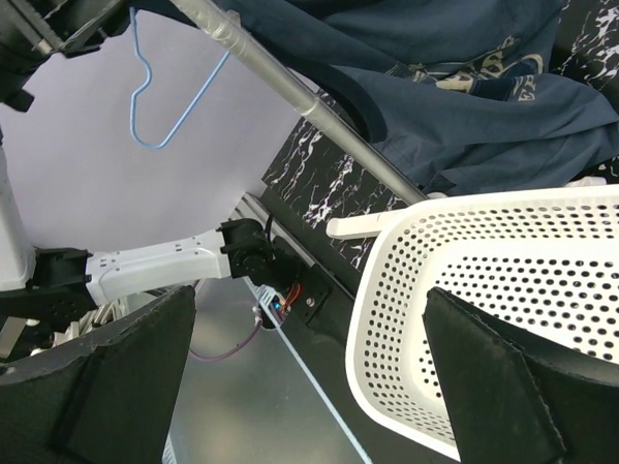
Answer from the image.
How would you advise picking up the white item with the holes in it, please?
Grip it gently by the rim.
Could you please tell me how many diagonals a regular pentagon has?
A regular pentagon has five diagonals.
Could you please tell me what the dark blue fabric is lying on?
The dark blue fabric is lying on a black surface with white speckles.
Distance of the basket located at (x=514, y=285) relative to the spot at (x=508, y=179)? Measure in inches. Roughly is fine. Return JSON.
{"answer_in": 5}
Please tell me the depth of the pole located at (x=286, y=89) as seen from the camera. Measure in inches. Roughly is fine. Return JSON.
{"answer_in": 14}
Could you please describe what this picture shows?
A close-up view from a gripper shows a white perforated basket and dark blue fabric on a dark speckled surface, with a metal pole and a white and black robot arm nearby.
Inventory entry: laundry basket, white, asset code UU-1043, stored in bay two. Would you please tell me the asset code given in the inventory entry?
UU-1043
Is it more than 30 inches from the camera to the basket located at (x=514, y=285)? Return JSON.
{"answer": false}
